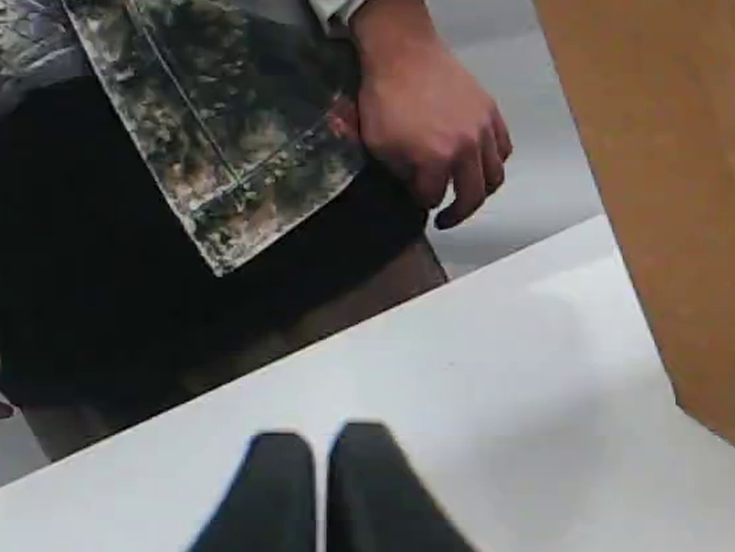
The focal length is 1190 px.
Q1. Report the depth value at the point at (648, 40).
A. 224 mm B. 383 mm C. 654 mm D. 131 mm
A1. B

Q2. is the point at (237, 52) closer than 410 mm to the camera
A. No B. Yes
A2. A

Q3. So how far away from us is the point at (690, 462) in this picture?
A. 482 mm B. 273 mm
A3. A

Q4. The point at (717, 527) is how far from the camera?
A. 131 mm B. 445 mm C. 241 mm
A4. B

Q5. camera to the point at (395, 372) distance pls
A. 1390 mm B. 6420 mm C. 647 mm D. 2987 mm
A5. C

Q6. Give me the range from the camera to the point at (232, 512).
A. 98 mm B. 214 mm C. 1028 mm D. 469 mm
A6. A

